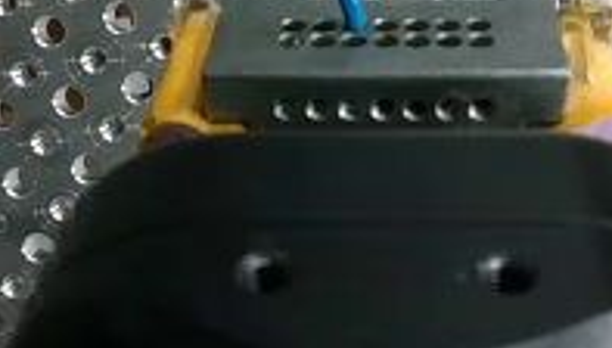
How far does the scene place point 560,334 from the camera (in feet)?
0.235

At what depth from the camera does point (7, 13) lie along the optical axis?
10.35 inches

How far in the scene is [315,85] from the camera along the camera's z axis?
116 mm

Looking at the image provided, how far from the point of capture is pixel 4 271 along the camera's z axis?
28.0 centimetres

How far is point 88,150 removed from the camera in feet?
0.889

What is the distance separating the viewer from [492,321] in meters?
0.072

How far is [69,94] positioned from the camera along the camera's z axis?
26.9 cm

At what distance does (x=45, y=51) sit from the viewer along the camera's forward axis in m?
0.265

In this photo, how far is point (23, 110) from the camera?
26.9cm
